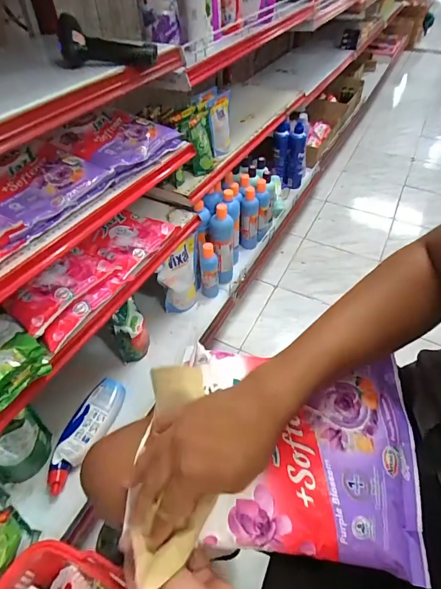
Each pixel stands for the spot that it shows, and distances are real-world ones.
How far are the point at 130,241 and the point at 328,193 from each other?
1.171m

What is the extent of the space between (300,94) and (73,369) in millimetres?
1262

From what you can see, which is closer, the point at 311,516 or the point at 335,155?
the point at 311,516

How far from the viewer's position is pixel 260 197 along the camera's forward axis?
115.8 cm

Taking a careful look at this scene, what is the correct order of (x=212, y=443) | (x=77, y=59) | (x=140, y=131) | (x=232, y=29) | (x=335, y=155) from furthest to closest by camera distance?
(x=335, y=155)
(x=232, y=29)
(x=140, y=131)
(x=77, y=59)
(x=212, y=443)

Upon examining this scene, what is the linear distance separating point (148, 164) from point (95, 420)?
56.6 centimetres

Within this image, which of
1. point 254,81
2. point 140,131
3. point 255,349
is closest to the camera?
point 140,131

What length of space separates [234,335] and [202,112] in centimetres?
64.7

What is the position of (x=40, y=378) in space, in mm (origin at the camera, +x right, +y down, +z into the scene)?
(-316, 144, 658)

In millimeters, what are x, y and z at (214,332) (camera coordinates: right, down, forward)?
(-17, 109, 1104)

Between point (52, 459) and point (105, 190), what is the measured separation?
0.560m

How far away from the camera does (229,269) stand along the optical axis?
1.134 metres

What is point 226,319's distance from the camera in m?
1.172

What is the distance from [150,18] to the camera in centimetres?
70.9

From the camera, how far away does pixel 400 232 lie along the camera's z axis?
1.473 meters

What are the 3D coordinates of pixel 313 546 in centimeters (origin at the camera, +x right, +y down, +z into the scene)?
(8.1, 21.7, 33.8)

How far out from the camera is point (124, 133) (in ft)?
2.423

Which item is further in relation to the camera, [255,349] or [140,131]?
[255,349]

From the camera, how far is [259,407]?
1.050 feet

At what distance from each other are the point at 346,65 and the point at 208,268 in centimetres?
167.4

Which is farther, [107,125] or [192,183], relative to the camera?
[192,183]

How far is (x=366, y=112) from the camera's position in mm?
2195

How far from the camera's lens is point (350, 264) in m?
1.365
